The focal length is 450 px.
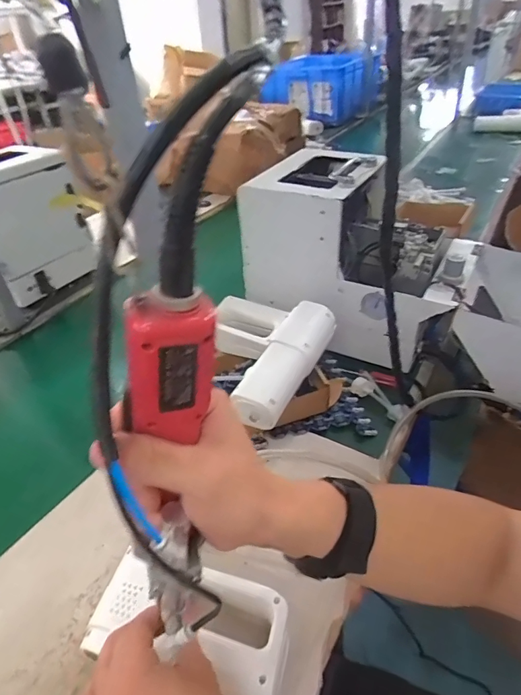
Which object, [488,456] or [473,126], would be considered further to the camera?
[473,126]

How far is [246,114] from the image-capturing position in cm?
150.9

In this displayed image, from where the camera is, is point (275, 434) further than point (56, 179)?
No

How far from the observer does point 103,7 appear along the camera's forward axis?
0.41m

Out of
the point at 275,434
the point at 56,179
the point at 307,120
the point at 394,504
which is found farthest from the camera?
the point at 307,120

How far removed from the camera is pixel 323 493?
294 millimetres

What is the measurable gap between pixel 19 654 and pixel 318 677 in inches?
11.39

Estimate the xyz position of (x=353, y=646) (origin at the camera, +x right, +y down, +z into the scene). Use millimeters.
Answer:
(138, 448, 667)

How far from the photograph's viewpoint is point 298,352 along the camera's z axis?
1.984 feet

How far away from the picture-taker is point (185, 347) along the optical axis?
0.20m

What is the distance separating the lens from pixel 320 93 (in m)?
2.19

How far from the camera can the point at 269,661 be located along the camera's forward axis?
38.0 cm

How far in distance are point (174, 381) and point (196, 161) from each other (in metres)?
0.09

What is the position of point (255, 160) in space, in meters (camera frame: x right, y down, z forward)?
(-0.015, -0.573, 1.368)

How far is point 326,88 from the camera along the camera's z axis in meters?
2.16

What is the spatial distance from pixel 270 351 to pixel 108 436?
1.332 feet

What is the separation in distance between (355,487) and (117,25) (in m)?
0.47

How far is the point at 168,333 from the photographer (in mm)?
190

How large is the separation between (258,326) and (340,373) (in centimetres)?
16.0

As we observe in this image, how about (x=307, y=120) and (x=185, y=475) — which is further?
(x=307, y=120)

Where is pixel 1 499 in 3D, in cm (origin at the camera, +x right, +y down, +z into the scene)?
(-62.6, 36.6, 107.5)

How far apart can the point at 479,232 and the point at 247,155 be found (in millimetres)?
702

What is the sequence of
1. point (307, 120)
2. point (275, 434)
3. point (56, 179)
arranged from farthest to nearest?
1. point (307, 120)
2. point (56, 179)
3. point (275, 434)
